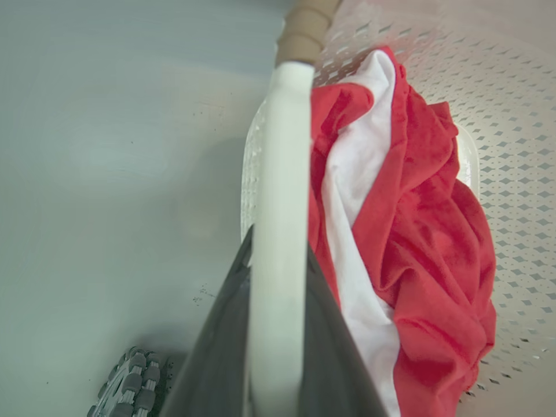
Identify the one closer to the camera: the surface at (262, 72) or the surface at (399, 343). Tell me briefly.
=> Closer: the surface at (399, 343)
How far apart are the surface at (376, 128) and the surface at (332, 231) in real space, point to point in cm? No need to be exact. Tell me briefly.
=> Around 6 centimeters, point to point.
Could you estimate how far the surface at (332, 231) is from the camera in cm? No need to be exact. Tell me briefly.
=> 13 centimeters from the camera.
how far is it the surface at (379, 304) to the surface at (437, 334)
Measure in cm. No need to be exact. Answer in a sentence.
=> It comes to 3 centimeters.
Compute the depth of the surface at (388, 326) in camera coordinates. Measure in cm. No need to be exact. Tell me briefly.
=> 13 centimeters, roughly.
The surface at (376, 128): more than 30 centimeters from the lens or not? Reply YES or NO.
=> NO.
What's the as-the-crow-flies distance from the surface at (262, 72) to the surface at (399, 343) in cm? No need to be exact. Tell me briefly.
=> Approximately 31 centimeters.
